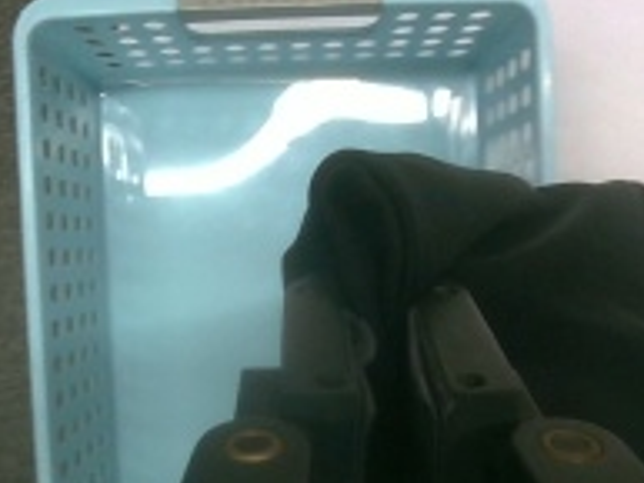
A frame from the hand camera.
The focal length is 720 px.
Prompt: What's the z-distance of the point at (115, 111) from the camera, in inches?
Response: 14.2in

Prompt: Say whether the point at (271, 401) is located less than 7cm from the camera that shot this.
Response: no

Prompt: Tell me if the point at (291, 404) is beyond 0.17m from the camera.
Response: no

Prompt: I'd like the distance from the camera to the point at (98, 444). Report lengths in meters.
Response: 0.331m

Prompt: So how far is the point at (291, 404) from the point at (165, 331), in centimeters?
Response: 29.1cm

